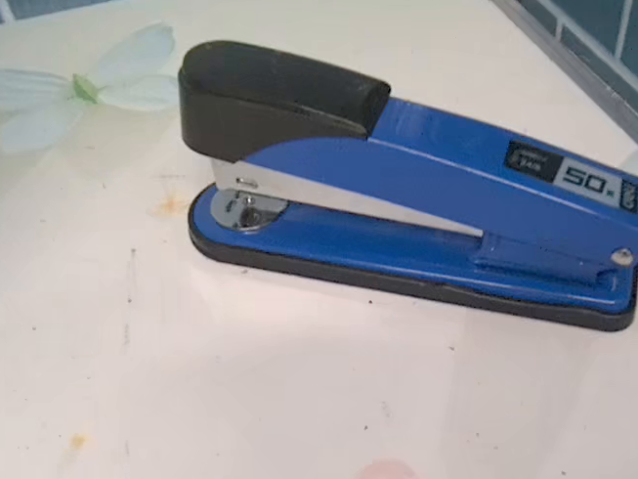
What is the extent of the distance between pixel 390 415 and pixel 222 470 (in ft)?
0.17

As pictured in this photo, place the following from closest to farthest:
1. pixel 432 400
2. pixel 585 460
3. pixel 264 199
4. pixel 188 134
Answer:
pixel 585 460 < pixel 432 400 < pixel 188 134 < pixel 264 199

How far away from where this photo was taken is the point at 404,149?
0.680 feet

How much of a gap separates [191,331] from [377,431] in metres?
0.07

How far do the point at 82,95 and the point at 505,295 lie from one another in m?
0.23

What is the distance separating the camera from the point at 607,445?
0.17m

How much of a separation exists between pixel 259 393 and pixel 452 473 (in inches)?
2.50

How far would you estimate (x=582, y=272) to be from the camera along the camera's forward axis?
0.21m

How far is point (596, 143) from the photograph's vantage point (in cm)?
27.5

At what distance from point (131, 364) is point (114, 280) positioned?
0.04 metres

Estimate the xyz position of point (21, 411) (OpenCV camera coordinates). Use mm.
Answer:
(-92, 51, 205)

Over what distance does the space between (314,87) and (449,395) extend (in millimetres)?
99

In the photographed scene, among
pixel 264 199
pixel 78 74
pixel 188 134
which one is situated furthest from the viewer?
pixel 78 74

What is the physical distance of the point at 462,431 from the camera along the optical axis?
18.2 centimetres

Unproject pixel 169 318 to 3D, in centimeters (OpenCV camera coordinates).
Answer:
(-5.0, 2.7, 22.7)

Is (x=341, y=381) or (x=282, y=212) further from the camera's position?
(x=282, y=212)

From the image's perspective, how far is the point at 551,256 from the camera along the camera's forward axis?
0.21 metres

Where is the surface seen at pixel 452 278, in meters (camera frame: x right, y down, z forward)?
(0.045, 0.013, 0.217)

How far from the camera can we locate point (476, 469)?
0.568 feet

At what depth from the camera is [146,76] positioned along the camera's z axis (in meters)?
0.35

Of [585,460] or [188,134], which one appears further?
[188,134]

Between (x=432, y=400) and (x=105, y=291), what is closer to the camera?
(x=432, y=400)

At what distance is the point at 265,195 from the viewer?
23.5cm
